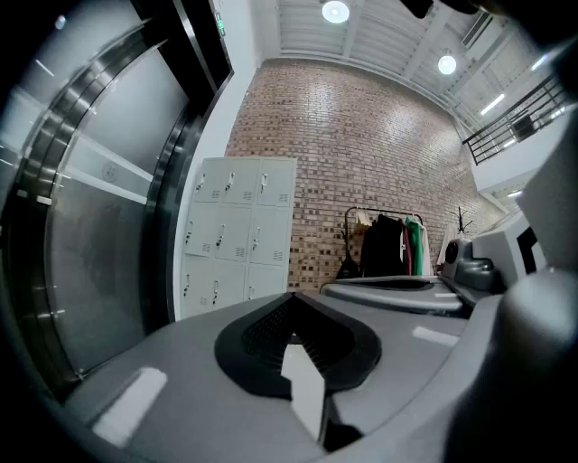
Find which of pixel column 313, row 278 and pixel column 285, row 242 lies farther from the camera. pixel column 313, row 278
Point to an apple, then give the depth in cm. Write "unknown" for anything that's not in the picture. unknown
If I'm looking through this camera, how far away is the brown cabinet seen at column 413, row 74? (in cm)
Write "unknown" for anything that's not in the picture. unknown
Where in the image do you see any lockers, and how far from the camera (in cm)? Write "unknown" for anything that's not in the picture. column 238, row 236, 101.0 centimetres
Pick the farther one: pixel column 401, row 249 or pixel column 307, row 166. pixel column 307, row 166
